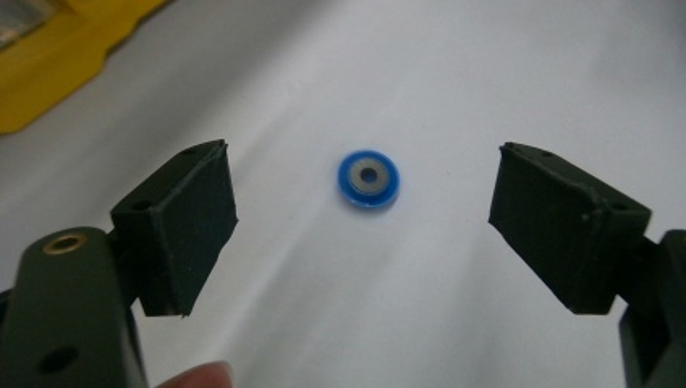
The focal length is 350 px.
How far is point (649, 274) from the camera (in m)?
0.07
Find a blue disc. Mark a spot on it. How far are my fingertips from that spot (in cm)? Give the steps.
Where the fingertips would meet: pixel (358, 178), depth ~ 10.8 cm
Blue disc: pixel (368, 172), depth ~ 16.7 cm
Forward = object depth - fingertip depth = 16.7 - 10.8 = 5.9 cm
Right of the fingertips ~ 0.7 cm
Down from the fingertips ~ -0.6 cm
Distance = sqrt(forward**2 + right**2 + down**2) = sqrt(5.9**2 + 0.7**2 + (-0.6)**2) = 6.0 cm
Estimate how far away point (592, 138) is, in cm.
19.0
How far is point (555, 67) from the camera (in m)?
0.21
